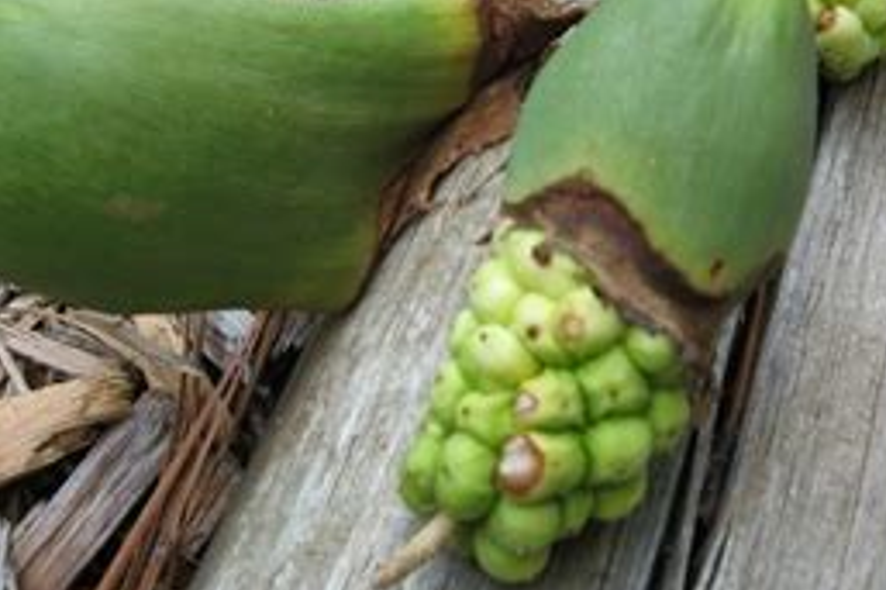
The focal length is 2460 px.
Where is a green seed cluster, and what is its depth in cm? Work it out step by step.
Location: (542, 412)
Edge pixels: (494, 577), (580, 267)
Size in the image = √((580 − 494)² + (577 − 267)²) = 322 px
Actual size ≈ 4.7 cm
Depth = focal length × actual size / size in the image = 2460 × 4.7 / 322 = 35.9 cm
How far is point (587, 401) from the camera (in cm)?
36.1
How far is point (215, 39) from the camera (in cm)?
38.5
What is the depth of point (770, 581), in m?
0.383
